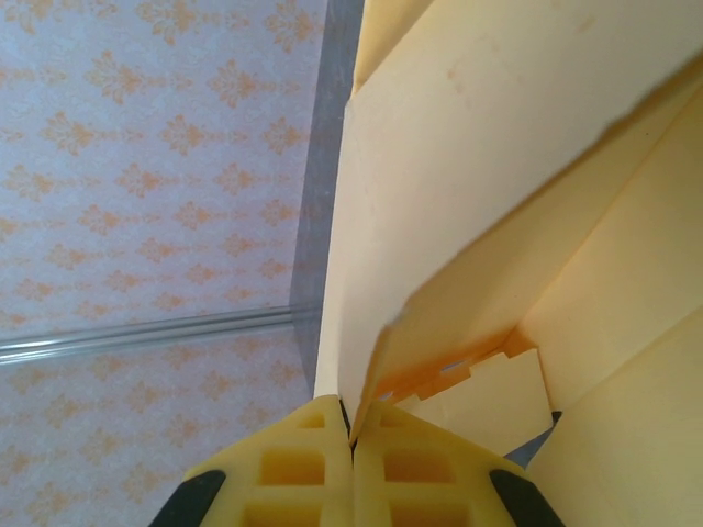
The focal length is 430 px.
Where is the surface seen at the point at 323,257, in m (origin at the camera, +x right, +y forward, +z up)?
(-0.042, 0.557, 0.003)

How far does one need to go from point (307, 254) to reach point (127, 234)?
26.4 cm

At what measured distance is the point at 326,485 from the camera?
5.9 cm

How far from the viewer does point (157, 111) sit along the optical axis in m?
0.498

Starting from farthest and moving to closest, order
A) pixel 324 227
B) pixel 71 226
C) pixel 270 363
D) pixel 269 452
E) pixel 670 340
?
pixel 270 363, pixel 71 226, pixel 324 227, pixel 670 340, pixel 269 452

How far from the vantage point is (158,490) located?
0.658 metres

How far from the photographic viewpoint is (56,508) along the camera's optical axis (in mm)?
620

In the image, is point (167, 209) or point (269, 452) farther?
point (167, 209)

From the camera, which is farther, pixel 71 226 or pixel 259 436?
pixel 71 226

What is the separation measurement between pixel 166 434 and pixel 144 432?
3.6 centimetres

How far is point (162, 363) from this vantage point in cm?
78.8

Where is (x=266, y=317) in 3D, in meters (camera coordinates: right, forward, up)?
(-0.181, 0.868, -0.117)

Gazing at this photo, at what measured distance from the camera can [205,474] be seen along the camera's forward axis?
0.202ft

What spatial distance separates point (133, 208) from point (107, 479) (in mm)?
421

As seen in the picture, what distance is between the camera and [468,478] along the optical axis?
0.202 feet

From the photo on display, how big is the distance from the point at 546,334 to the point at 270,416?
2.216ft

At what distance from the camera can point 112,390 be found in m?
0.741

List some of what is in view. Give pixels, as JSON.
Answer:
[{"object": "paper box", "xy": [461, 198]}]
